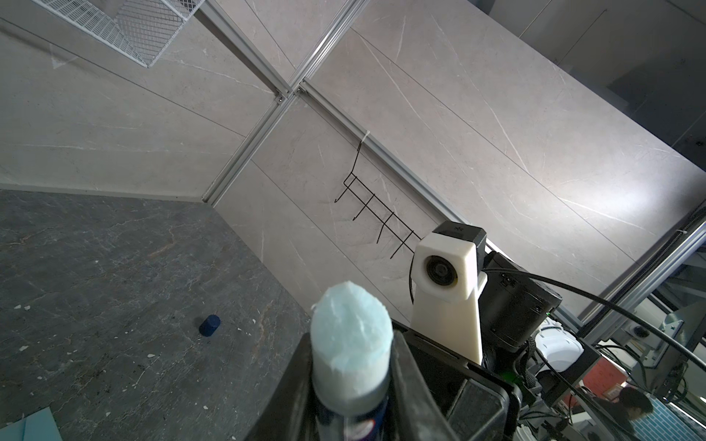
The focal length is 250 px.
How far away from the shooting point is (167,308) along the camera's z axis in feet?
1.391

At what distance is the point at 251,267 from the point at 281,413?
0.688 meters

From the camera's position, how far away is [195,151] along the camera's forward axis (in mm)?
668

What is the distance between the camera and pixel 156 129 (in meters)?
0.546

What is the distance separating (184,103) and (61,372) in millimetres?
487

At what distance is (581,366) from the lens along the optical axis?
37.1 centimetres

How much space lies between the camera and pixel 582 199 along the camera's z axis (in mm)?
631

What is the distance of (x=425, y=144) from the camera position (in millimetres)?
716

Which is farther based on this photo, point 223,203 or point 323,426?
point 223,203

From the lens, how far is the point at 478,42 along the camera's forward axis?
27.18 inches

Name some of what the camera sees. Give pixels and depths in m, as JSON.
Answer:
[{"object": "dark blue cap", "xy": [210, 325], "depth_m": 0.433}]

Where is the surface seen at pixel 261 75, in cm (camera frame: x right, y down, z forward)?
(-24.7, -33.6, 66.4)

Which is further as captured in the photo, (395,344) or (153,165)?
(153,165)

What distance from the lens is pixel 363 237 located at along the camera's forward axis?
0.748m

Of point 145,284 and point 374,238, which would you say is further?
point 374,238

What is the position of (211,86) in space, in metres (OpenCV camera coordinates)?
(-0.336, -0.271, 0.585)

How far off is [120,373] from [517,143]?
0.897m

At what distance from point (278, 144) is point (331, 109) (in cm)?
20.5
